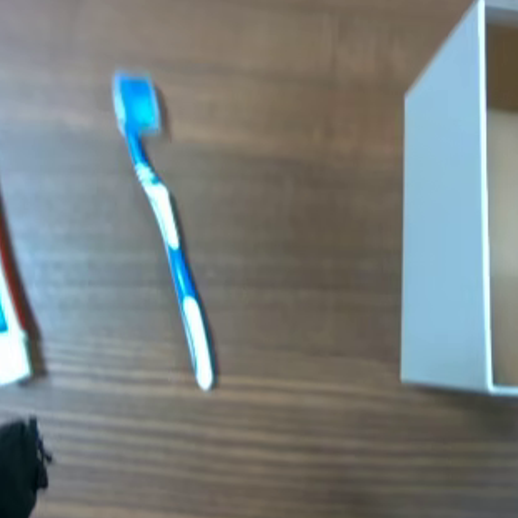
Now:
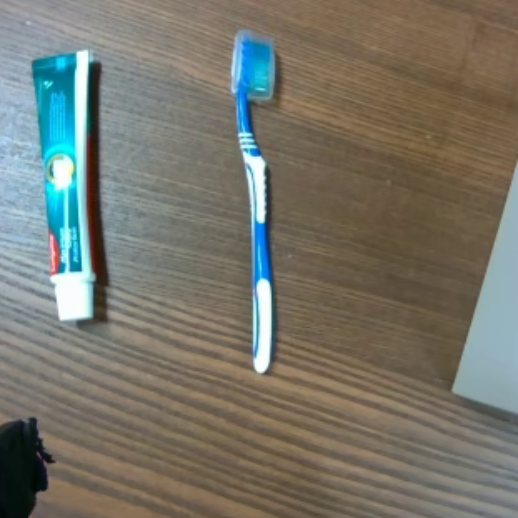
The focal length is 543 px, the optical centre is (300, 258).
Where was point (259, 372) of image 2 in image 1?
[205, 388]
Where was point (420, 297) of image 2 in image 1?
[343, 282]
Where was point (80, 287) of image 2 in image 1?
[13, 347]
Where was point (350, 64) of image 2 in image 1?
[229, 81]
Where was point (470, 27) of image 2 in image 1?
[334, 24]
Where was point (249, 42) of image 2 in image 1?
[126, 82]
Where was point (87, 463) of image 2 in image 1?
[57, 517]
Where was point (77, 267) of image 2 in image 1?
[3, 328]
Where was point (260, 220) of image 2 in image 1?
[174, 245]
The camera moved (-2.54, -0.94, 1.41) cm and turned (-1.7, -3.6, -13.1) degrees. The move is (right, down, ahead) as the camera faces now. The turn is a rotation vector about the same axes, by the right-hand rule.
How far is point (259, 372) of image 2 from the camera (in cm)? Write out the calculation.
Same point in image 1: (205, 388)
Lens distortion: small
Corrected for the turn = (205, 388) rotated by (1.7, 3.6, 13.1) degrees = (215, 349)
Disparity in x = 215 - 259 = -44 px
Pixels from centre = 215 - 300 = -85 px
Depth = (focal length × move right - pixels from centre × move ahead) / disparity = (543 × (-2.54) - (-85) × 1.41) / (-44) = (-1379.22 - (-119.85)) / (-44) = -1259.37 / (-44) = 28.6 cm
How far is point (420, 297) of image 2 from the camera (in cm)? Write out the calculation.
Same point in image 1: (343, 282)
Lens distortion: small
Corrected for the turn = (343, 282) rotated by (1.7, 3.6, 13.1) degrees = (372, 279)
Disparity in x = 372 - 420 = -48 px
Pixels from centre = 372 - 300 = 72 px
Depth = (focal length × move right - pixels from centre × move ahead) / disparity = (543 × (-2.54) - 72 × 1.41) / (-48) = (-1379.22 - 101.52) / (-48) = -1480.74 / (-48) = 30.8 cm
